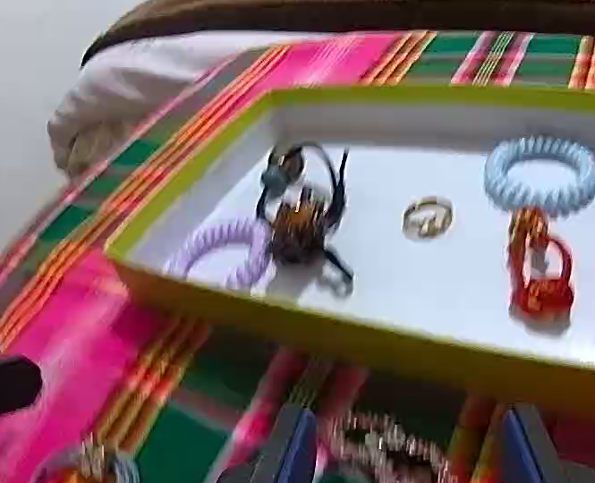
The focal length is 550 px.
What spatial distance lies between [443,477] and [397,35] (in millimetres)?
355

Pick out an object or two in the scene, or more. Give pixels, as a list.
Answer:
- beaded bracelet (398, 457)

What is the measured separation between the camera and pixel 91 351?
24.9 cm

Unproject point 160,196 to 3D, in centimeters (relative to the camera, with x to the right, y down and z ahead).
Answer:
(-7.0, -2.3, 27.5)

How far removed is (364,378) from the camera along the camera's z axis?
18.7 cm

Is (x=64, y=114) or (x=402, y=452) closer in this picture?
(x=402, y=452)

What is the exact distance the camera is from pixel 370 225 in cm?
24.5

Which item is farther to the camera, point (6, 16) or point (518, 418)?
point (6, 16)

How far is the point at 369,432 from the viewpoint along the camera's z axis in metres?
0.168

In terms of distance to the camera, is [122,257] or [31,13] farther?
[31,13]

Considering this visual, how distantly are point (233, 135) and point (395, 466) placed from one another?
212 mm

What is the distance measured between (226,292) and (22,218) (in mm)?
1450

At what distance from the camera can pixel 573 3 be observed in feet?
1.407

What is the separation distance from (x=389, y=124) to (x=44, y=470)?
242 mm

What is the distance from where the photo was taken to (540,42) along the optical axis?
0.338m

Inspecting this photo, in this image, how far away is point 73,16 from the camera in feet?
4.753

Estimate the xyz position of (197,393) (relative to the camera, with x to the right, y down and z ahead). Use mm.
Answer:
(-41, 58, 209)

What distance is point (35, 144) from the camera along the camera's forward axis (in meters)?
1.432
